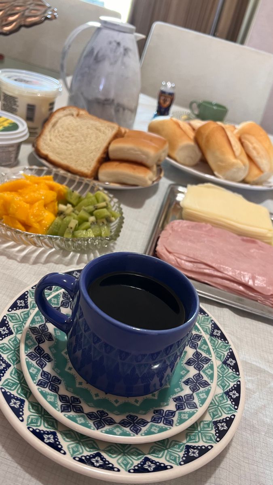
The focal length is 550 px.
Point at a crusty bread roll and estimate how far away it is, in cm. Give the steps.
Pixel: (222, 152)
Opposite edges: (203, 124), (242, 179)
Size in the image = sqrt((242 - 203)^2 + (179 - 124)^2) = 67 px
Actual size ≈ 10.5 cm
Distance = focal length * actual size / size in the image = 550 * 10.5 / 67 = 86.2 cm
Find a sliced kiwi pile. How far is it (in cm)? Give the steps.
Pixel: (84, 216)
Opposite edges: (52, 223), (118, 212)
Size in the image = sqrt((118 - 52)^2 + (223 - 212)^2) = 67 px
Actual size ≈ 7.7 cm
Distance = focal length * actual size / size in the image = 550 * 7.7 / 67 = 63.2 cm
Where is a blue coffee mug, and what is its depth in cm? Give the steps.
Pixel: (115, 338)
Opposite edges: (50, 273), (173, 370)
Size in the image = sqrt((173 - 50)^2 + (370 - 273)^2) = 157 px
Actual size ≈ 12.6 cm
Distance = focal length * actual size / size in the image = 550 * 12.6 / 157 = 44.1 cm
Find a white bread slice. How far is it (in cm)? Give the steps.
Pixel: (75, 140)
Opposite edges: (37, 139), (119, 135)
Size in the image = sqrt((119 - 37)^2 + (139 - 135)^2) = 82 px
Actual size ≈ 11.9 cm
Distance = focal length * actual size / size in the image = 550 * 11.9 / 82 = 79.8 cm
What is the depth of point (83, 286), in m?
0.44
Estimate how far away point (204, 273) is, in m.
0.60
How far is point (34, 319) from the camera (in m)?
0.48
